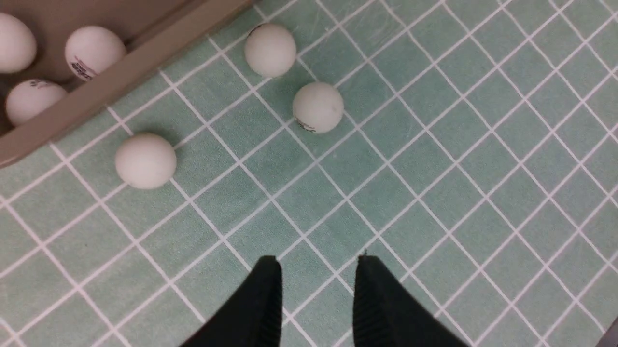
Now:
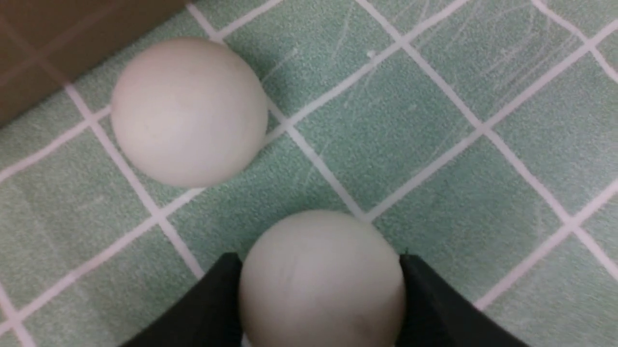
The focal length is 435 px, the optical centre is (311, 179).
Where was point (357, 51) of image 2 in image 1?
[321, 28]
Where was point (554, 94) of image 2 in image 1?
[393, 48]
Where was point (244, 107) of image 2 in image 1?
[293, 49]
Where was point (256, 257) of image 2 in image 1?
[300, 96]
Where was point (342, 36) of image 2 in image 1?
[315, 21]
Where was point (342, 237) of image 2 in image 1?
[326, 90]
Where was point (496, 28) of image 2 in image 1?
[374, 21]
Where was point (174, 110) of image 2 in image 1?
[273, 49]
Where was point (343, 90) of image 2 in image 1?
[317, 44]
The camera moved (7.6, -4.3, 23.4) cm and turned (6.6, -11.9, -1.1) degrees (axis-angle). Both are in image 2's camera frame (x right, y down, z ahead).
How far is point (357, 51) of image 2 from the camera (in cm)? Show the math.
Match in image 1: (321, 28)
Lens distortion: small
Corrected for the turn = (321, 28) rotated by (-6.6, 11.9, 1.1) degrees = (414, 80)
Shift in x = 414 − 357 = 57 px
Pixels from centre = 414 − 311 = 103 px
Depth = (focal length × move right − pixels from centre × move ahead) ÷ shift = (435 × 7.6 − 103 × 23.4) ÷ 57 = (3306 − 2410.2) ÷ 57 = 895.8 ÷ 57 = 15.7 cm
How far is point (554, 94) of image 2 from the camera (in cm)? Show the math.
Match in image 1: (393, 48)
Lens distortion: small
Corrected for the turn = (393, 48) rotated by (-6.6, 11.9, 1.1) degrees = (490, 97)
Shift in x = 490 − 554 = -64 px
Pixels from centre = 490 − 311 = 179 px
Depth = (focal length × move right − pixels from centre × move ahead) ÷ shift = (435 × 7.6 − 179 × 23.4) ÷ (-64) = (3306 − 4188.6) ÷ (-64) = -882.6 ÷ (-64) = 13.8 cm
